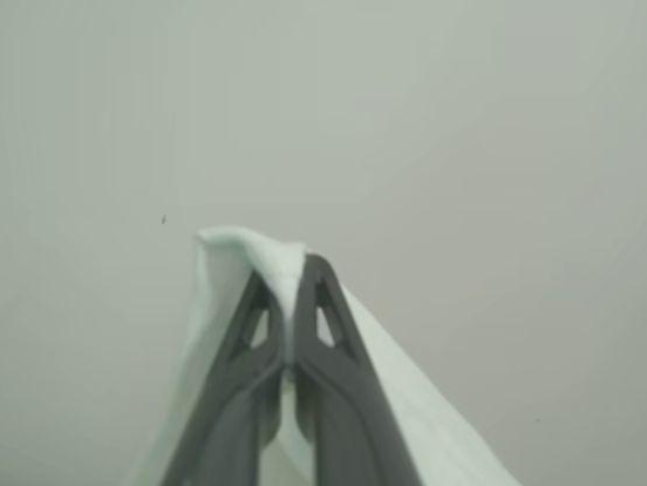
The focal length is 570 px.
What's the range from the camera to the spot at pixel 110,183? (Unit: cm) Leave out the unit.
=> 53.1
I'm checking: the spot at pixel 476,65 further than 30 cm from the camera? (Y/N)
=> Y
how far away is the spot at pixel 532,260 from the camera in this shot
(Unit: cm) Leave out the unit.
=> 73.0
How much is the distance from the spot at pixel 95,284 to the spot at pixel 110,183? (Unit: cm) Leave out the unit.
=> 10.2
